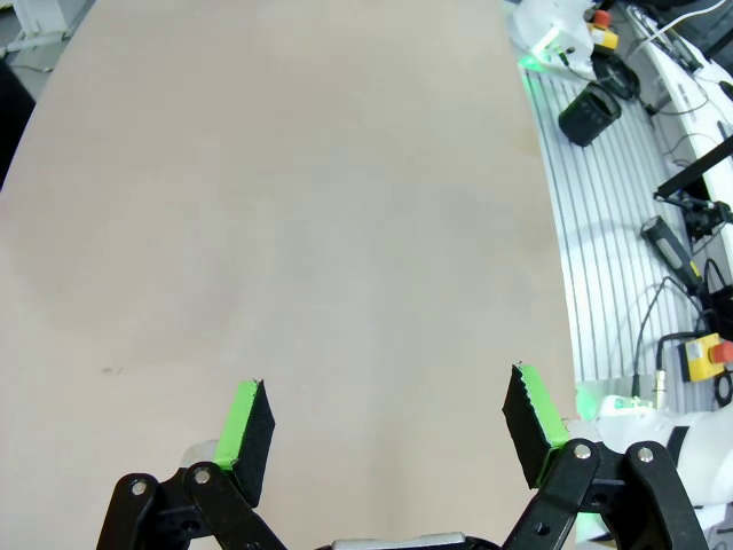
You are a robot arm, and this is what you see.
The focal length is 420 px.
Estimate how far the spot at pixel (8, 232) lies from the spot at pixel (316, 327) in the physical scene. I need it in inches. around 13.0 in
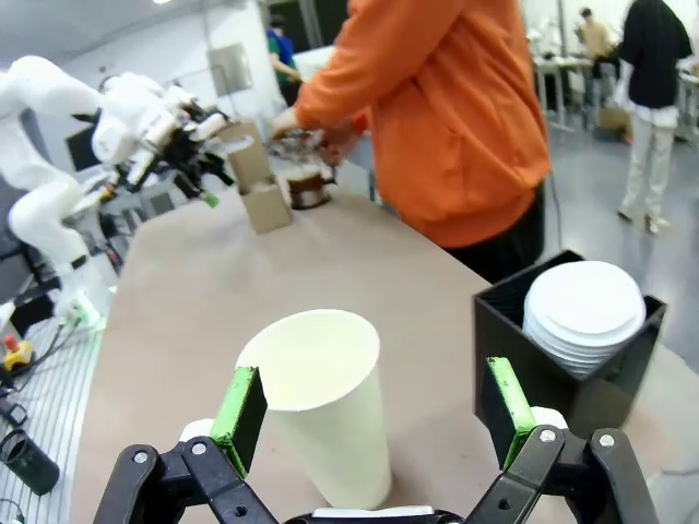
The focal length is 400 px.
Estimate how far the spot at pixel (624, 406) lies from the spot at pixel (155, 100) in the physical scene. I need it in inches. around 35.4 in
